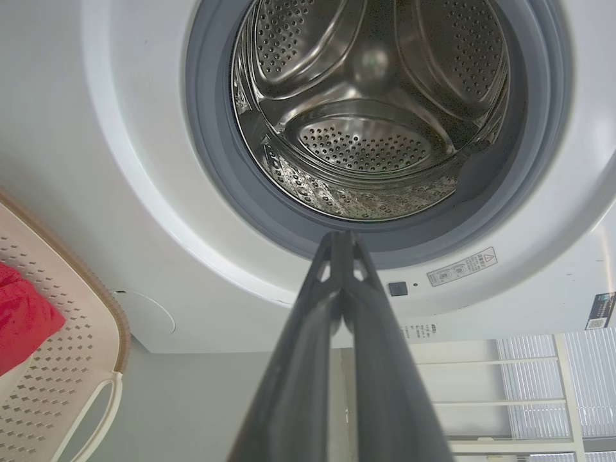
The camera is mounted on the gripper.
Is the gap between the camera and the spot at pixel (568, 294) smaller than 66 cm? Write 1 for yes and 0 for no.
1

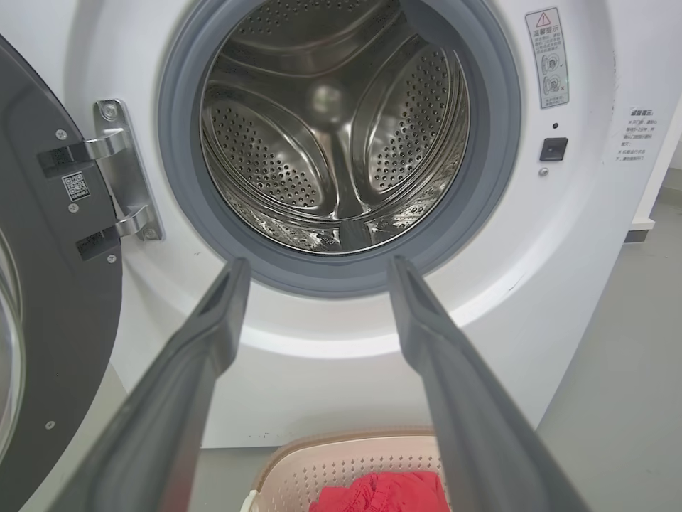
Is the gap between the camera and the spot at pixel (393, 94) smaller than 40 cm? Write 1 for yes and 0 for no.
0

